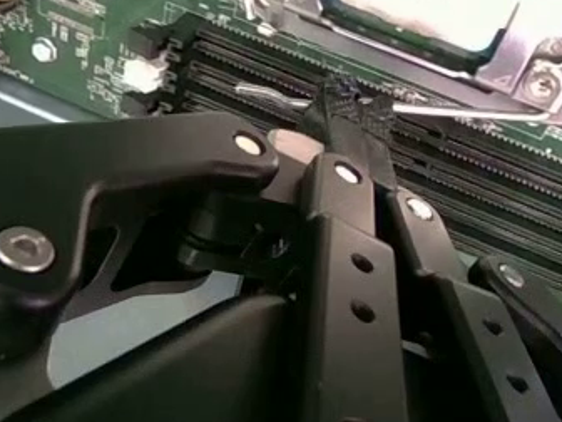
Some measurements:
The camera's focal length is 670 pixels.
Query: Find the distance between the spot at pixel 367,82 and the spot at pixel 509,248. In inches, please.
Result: Best guess: 2.5 in.
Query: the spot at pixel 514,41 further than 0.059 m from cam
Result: yes
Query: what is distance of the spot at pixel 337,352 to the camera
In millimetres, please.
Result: 74 mm or so.
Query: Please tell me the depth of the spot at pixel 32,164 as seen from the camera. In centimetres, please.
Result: About 8.3 cm.
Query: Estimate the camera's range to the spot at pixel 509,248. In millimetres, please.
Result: Approximately 189 mm.
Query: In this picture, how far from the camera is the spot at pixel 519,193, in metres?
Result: 0.177 m or so.
